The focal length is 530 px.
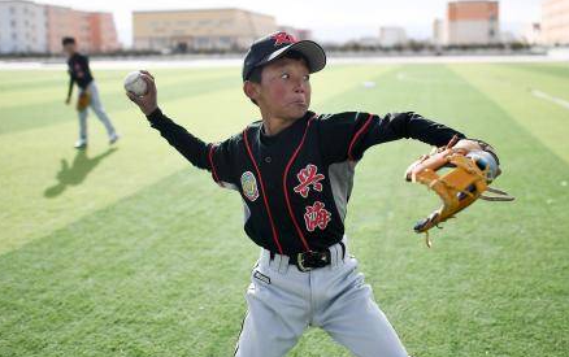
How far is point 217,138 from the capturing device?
11.2m

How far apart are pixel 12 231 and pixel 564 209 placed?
20.5ft

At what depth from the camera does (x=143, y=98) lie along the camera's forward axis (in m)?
2.89

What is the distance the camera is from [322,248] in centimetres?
242

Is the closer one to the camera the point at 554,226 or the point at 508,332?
the point at 508,332

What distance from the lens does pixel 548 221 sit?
5795 millimetres

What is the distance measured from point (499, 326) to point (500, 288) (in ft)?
2.05

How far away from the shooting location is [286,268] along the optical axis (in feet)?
7.98

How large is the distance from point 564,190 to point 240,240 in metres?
4.41

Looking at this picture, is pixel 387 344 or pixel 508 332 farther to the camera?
pixel 508 332

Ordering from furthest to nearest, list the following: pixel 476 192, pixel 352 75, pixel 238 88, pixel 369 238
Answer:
pixel 352 75, pixel 238 88, pixel 369 238, pixel 476 192

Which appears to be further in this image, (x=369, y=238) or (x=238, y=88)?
(x=238, y=88)

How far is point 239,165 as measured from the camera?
8.61 ft

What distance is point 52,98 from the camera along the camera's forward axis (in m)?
19.9

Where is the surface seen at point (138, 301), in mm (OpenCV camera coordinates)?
(-1141, 962, 4101)

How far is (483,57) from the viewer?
183 feet

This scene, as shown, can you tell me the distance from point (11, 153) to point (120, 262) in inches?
249

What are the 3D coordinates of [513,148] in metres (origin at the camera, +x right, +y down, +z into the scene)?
(4.16, -0.54, 9.60)

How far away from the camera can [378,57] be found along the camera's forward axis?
195 feet

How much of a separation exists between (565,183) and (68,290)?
6416 millimetres

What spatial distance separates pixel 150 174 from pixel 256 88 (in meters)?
5.96

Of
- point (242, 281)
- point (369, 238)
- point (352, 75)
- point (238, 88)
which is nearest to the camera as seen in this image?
point (242, 281)

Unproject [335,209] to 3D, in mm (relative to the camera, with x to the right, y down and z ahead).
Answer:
(238, 145, 2456)
